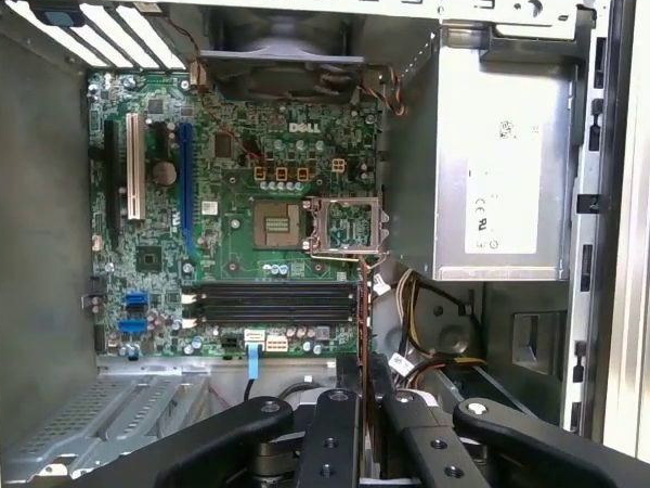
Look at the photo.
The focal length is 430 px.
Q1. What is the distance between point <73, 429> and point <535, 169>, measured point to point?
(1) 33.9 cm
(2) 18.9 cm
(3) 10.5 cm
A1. (1)

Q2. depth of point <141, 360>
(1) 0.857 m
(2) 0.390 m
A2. (2)

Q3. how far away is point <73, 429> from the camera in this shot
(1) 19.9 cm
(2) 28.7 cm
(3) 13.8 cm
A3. (2)

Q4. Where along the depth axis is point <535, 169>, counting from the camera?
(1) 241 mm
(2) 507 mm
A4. (1)

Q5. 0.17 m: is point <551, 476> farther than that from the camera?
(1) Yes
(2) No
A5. (2)

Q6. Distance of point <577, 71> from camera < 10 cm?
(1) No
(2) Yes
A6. (1)

